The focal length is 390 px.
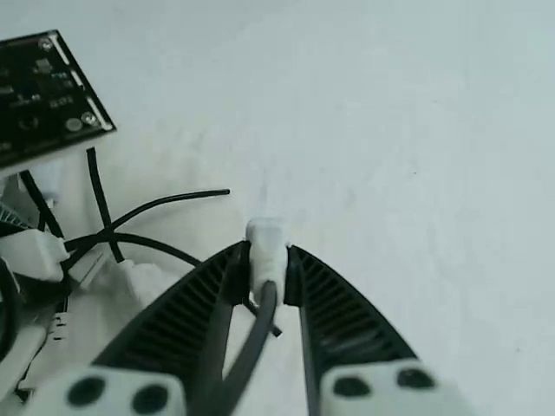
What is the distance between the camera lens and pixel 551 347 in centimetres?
23.2

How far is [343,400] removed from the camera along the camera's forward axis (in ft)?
0.235

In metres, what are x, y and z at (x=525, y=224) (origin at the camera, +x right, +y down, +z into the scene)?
(0.167, 0.015, 0.261)

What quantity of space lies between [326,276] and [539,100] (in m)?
0.281

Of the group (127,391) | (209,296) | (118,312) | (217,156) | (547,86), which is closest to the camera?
(127,391)

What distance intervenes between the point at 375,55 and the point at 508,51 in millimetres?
111

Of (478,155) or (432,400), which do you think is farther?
(478,155)

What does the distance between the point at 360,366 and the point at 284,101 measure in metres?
0.227

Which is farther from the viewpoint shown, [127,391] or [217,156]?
[217,156]

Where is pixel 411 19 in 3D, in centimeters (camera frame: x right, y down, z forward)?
(11.3, -14.9, 32.3)

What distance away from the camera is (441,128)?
28.4 cm

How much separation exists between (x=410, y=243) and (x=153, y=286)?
0.159 m

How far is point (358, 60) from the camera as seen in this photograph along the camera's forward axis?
30.2 cm

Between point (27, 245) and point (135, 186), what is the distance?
0.269 ft

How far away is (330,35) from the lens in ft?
1.016

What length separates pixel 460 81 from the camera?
0.991ft

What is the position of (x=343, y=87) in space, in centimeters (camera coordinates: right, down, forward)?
(5.2, -8.4, 29.1)

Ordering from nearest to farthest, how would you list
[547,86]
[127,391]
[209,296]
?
[127,391]
[209,296]
[547,86]

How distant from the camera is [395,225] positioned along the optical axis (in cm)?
25.3

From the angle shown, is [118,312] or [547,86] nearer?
[118,312]

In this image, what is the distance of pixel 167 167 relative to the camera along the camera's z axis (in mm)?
256

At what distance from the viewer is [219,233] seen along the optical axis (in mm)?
242

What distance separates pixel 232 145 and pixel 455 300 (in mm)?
170
